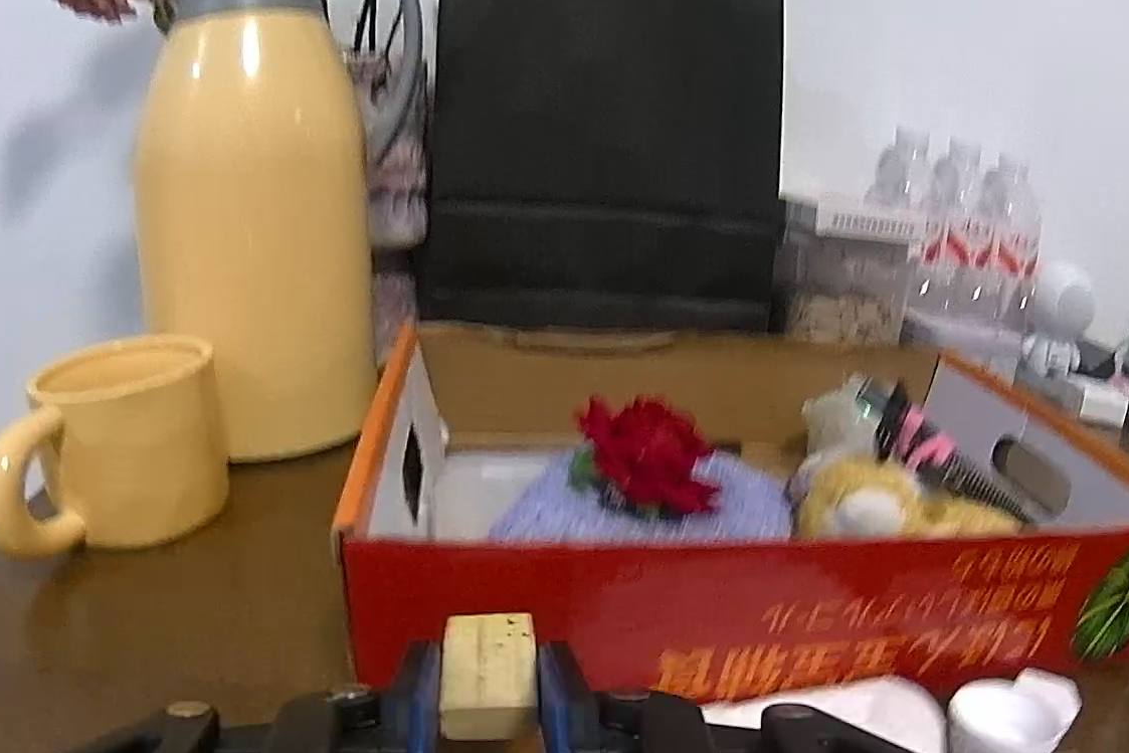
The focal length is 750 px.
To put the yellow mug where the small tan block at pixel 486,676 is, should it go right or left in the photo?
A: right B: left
A
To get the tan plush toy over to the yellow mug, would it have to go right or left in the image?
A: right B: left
B
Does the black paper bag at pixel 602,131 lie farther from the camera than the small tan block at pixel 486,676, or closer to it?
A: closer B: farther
B
